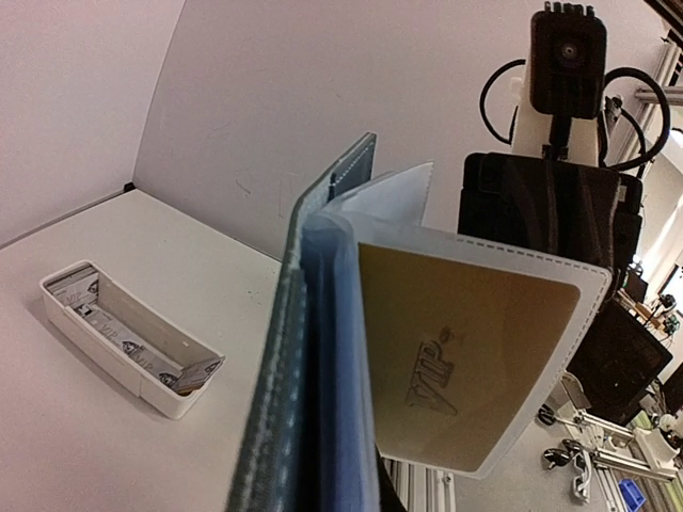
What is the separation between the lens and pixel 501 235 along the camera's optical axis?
0.17 metres

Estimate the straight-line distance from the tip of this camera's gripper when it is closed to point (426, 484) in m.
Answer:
0.45

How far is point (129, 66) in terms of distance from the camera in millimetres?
618

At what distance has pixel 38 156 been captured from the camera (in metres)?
0.49

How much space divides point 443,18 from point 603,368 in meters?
1.81

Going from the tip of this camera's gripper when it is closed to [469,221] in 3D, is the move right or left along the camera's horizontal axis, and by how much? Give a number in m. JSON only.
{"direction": "right", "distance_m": 0.073}

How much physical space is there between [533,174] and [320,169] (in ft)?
2.14

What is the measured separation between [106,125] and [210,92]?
24.6cm

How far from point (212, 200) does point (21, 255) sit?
1.509 ft

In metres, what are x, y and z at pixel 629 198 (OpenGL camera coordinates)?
(0.154, 0.026, -0.144)

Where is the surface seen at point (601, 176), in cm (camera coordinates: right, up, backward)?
(12.3, 3.3, -13.3)

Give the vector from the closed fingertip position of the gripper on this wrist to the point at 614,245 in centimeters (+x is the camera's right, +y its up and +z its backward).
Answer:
(14.8, 5.5, -5.7)

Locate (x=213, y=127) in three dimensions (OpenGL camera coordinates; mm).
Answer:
(-267, 278, -767)

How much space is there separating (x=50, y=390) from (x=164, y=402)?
15.1 cm

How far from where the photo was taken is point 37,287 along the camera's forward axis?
0.43 m

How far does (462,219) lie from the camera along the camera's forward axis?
0.19 meters

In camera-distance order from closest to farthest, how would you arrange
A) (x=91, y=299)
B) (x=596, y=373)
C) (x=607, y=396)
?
(x=91, y=299) → (x=607, y=396) → (x=596, y=373)

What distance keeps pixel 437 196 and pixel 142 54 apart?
71.4 centimetres

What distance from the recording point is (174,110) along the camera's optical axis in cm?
76.4

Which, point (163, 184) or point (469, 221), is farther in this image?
point (163, 184)

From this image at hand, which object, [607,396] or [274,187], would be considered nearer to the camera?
[274,187]

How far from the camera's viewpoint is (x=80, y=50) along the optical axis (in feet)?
1.53

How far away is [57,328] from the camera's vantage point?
401mm

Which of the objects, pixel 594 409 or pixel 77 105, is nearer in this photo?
pixel 77 105

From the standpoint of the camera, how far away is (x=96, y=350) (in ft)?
1.24

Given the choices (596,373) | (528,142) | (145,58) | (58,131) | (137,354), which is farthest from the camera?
(596,373)

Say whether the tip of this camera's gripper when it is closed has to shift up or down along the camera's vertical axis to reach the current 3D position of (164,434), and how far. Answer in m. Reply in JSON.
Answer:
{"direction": "down", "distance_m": 0.166}
